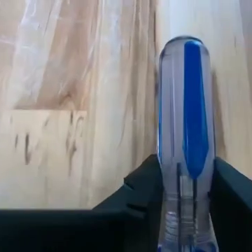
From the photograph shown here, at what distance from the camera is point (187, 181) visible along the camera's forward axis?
0.276ft

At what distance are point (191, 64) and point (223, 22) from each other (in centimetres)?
6.2

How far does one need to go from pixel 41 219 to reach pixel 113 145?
0.079 meters

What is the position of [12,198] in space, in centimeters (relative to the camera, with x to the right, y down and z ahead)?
(-5.2, 3.4, 11.3)

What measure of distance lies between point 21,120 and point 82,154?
0.121ft

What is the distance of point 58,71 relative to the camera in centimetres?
13.0

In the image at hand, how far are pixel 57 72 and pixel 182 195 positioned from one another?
0.304 ft

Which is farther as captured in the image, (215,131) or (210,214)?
(215,131)

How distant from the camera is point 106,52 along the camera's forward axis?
0.430 ft

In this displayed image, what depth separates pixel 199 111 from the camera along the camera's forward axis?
0.285 ft

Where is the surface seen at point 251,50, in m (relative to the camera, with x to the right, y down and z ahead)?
(0.073, -0.044, 0.123)

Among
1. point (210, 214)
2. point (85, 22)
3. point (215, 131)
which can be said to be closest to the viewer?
point (210, 214)

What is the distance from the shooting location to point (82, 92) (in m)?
0.125

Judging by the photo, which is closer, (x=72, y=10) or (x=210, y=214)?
(x=210, y=214)

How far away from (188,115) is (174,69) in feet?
0.070

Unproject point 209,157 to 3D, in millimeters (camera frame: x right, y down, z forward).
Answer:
(33, 12, 85)

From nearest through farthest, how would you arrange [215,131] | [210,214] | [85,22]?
[210,214] → [215,131] → [85,22]

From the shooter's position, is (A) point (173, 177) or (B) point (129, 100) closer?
(A) point (173, 177)

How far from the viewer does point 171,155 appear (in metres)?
0.088

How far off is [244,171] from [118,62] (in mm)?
89

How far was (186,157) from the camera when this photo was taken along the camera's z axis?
0.279 feet

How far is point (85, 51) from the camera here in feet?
0.434

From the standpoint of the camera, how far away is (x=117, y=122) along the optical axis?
11.8cm
